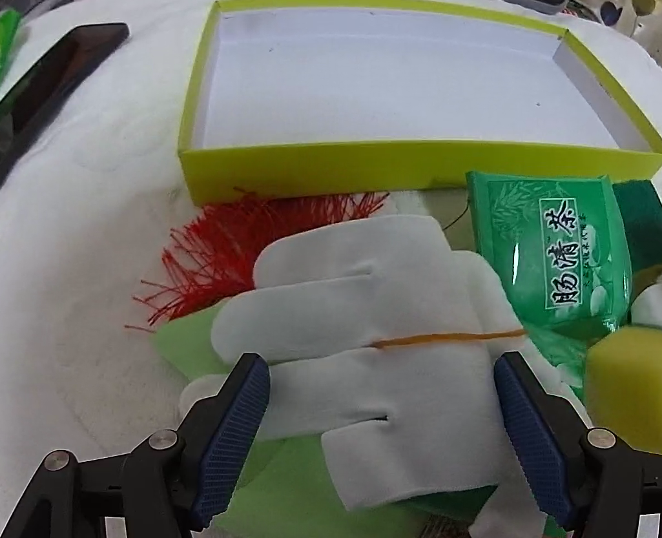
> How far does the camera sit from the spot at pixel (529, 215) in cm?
Looking through the camera, the spot at pixel (529, 215) is about 14.1cm away.
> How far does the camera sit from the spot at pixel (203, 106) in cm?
Looking through the camera, the spot at pixel (203, 106) is about 18.5cm away.
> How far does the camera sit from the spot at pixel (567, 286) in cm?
Looking through the camera, the spot at pixel (567, 286) is about 13.7cm away.
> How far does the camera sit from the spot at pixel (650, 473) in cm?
Looking through the camera, the spot at pixel (650, 473) is about 5.5cm away.
